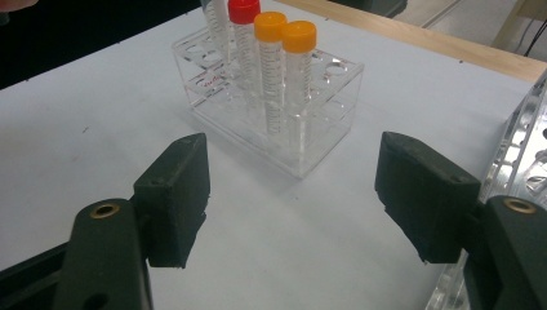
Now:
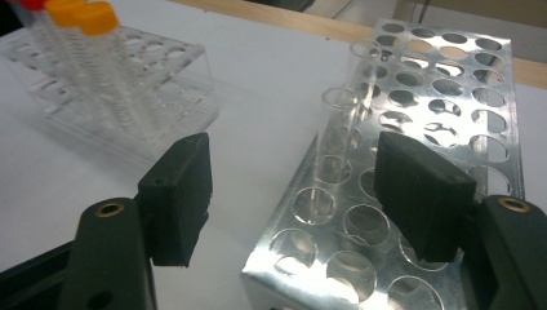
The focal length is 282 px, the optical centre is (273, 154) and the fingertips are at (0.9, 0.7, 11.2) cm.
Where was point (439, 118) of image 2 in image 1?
out of view
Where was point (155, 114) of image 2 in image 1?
[312, 127]
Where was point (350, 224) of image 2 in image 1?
out of view
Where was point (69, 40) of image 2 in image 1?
[260, 52]
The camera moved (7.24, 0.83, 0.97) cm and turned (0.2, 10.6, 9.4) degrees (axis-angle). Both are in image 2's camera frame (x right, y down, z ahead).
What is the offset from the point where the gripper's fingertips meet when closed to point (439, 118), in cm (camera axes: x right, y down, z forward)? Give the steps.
In image 1: out of view, so can't triangulate
Depth ~ 16.1 cm
Right of the camera = (x - centre x) * depth / focal length = (439 - 273) * 16.1 / 282 = 9.5 cm
Down from the camera = (y - centre y) * depth / focal length = (118 - 154) * 16.1 / 282 = -2.1 cm
Offset = (right, down, depth) - fingertips = (9.5, -2.1, 16.1) - (0.9, 0.7, 11.2) = (8.6, -2.8, 4.9) cm
Would closing now pinch that exact spot? no
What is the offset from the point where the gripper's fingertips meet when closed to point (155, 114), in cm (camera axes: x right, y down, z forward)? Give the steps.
In image 1: (312, 127)
Lens distortion: small
Without the rotation = (312, 127) rotated by (-0.2, -10.6, -9.4) degrees = (255, 126)
Parallax in x = 255 - 155 = 100 px
Pixels from centre = 255 - 273 = -18 px
Depth = (focal length * move right - pixels from centre * move ahead) / parallax = (282 * 7.24 - (-18) * 0.97) / 100 = (2041.68 - (-17.46)) / 100 = 2059.14 / 100 = 20.6 cm
Right of the camera = (x - centre x) * depth / focal length = (155 - 273) * 20.6 / 282 = -8.6 cm
Down from the camera = (y - centre y) * depth / focal length = (114 - 154) * 20.6 / 282 = -2.9 cm
Offset = (right, down, depth) - fingertips = (-8.6, -2.9, 20.6) - (0.9, 0.7, 11.2) = (-9.5, -3.6, 9.4) cm
Would closing now pinch that exact spot? no
